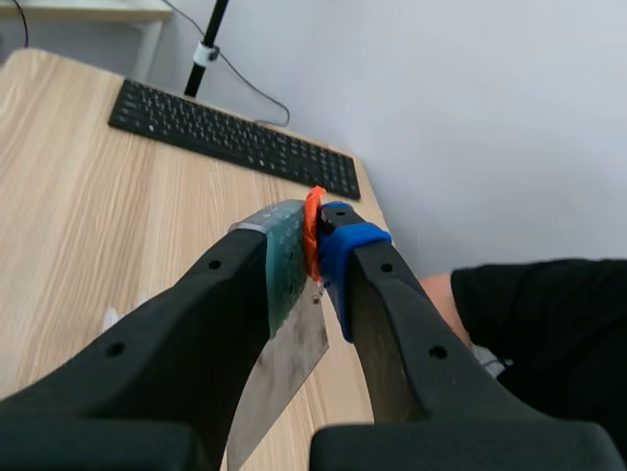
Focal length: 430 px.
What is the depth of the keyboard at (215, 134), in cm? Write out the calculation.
Real size ≈ 41.0 cm
Edges: (115, 101), (356, 181)
Size in pixels = √((356 - 115)² + (181 - 101)²) = 254 px
Distance from the camera = focal length · real size / size in pixels = 430 · 41.0 / 254 = 69.4 cm
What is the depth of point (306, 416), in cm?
43.6
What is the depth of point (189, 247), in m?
0.513
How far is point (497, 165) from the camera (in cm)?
78.2
